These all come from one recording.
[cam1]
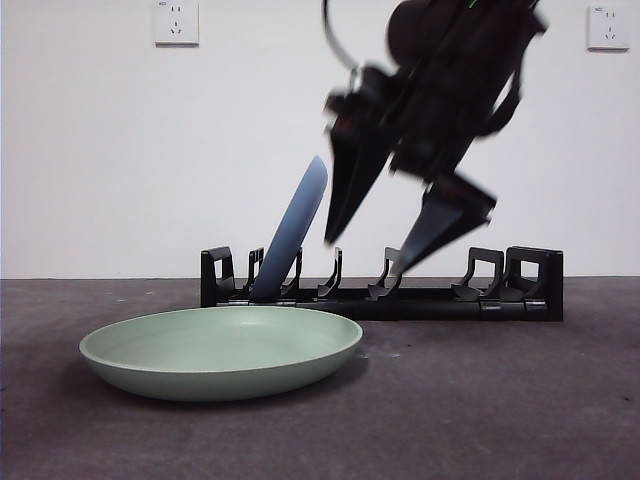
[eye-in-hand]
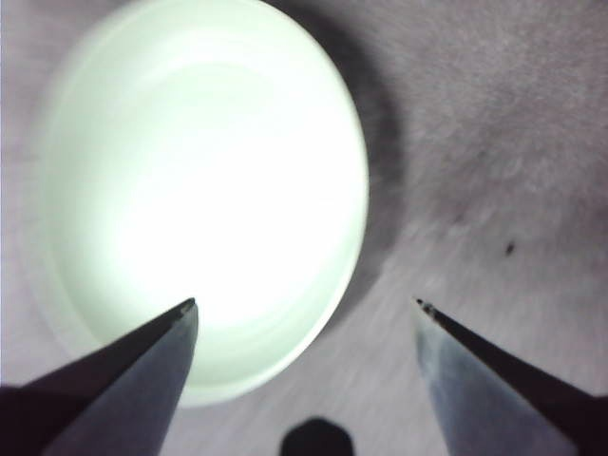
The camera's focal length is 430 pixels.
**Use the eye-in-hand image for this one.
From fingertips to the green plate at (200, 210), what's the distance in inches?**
4.8in

